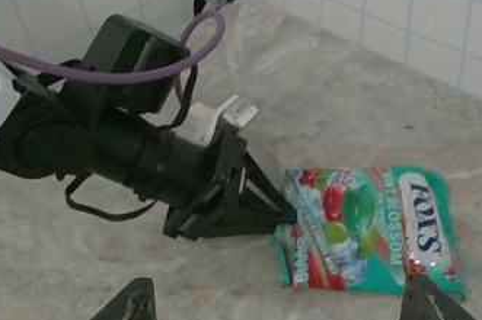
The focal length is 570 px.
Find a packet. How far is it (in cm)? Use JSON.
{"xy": [373, 227], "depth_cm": 49.1}
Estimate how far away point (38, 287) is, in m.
0.503
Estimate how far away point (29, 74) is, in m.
0.393
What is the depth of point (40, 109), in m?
0.374
